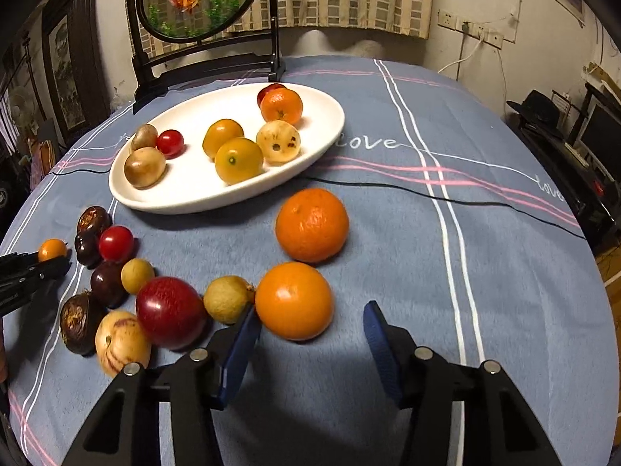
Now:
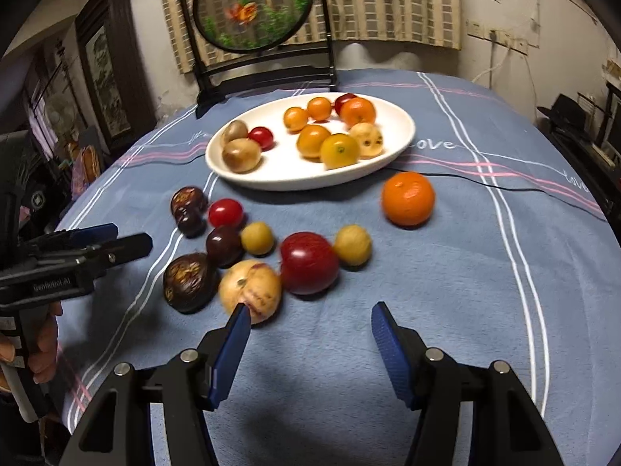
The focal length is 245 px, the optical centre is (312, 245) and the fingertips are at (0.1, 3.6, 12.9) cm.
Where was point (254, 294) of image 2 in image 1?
[114, 357]
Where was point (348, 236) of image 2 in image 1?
[213, 286]
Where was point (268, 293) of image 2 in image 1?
[127, 355]
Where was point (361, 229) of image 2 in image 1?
[232, 275]
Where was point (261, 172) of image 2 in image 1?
[158, 188]
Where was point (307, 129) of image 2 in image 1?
[211, 131]
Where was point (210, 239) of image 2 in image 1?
[94, 278]
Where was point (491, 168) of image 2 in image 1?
[441, 175]
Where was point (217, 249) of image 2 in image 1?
[100, 291]
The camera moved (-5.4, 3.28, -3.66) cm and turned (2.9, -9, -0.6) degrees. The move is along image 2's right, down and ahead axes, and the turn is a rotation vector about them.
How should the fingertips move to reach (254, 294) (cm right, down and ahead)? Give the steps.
In image 1: (114, 357)
Lens distortion: too large to triangulate
Depth by eye ≈ 13.4 cm
Right of the camera ≈ -3.3 cm
Down from the camera ≈ 2.8 cm
From the fingertips = (right, down, depth) - fingertips = (-3.3, 2.8, 13.4) - (0.1, 3.6, 12.9) = (-3.4, -0.8, 0.5) cm
If I closed now, would that point be between the fingertips? maybe
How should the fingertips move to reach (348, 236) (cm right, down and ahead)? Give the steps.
In image 1: (213, 286)
Lens distortion: small
With the camera's turn undone = (213, 286) rotated by (-2.9, 9, 0.6) degrees = (254, 296)
Parallax in x = 254 - 348 = -94 px
Pixels from centre = 254 - 312 = -58 px
Depth = (focal length * move right - pixels from centre * move ahead) / parallax = (245 * (-5.4) - (-58) * (-3.66)) / (-94) = (-1323 - 212.28) / (-94) = -1535.28 / (-94) = 16.3 cm
Right of the camera = (x - centre x) * depth / focal length = (348 - 312) * 16.3 / 245 = 2.4 cm
Down from the camera = (y - centre y) * depth / focal length = (236 - 245) * 16.3 / 245 = -0.6 cm
From the fingertips = (right, down, depth) - fingertips = (2.4, -0.6, 16.3) - (0.1, 3.6, 12.9) = (2.3, -4.2, 3.4) cm
If I closed now, would that point be between the fingertips? no
